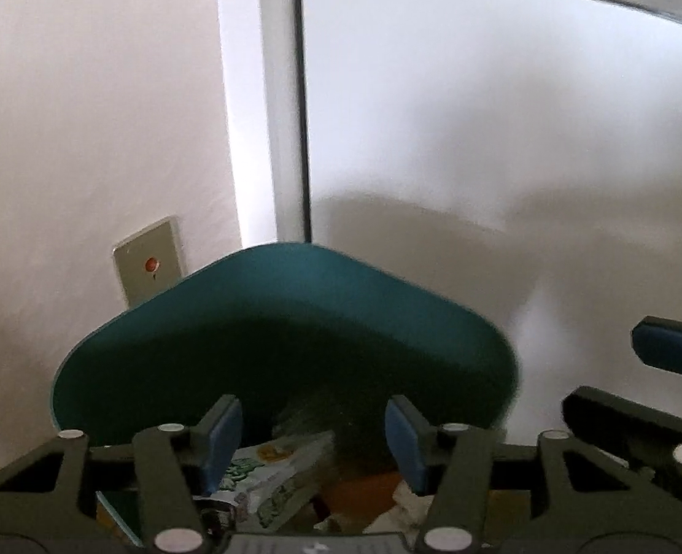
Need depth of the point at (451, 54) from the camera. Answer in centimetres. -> About 38.3 cm.
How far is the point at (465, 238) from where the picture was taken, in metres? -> About 0.471 m.
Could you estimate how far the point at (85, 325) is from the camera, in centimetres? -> About 42.4 cm.
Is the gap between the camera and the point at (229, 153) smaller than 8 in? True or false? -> False.
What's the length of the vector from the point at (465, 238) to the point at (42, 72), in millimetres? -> About 444 mm.
